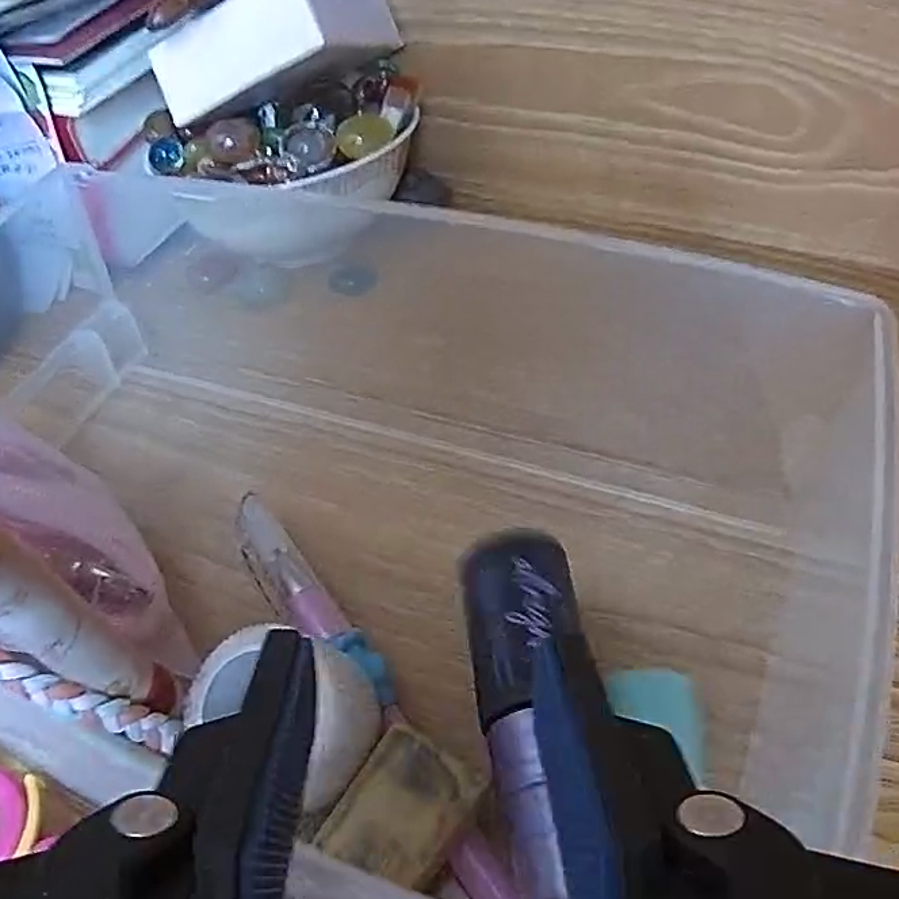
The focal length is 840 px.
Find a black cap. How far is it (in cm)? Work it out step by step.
Location: (519, 596)
Endpoints: (467, 634), (578, 618)
Apparent span = sqrt((578 - 467)^2 + (634 - 618)^2) = 112 px
True span: about 2.4 cm
Depth = focal length * true span / apparent span = 840 * 2.4 / 112 = 18.0 cm
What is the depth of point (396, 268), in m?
0.23
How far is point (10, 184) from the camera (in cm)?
30.6
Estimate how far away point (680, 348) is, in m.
0.21
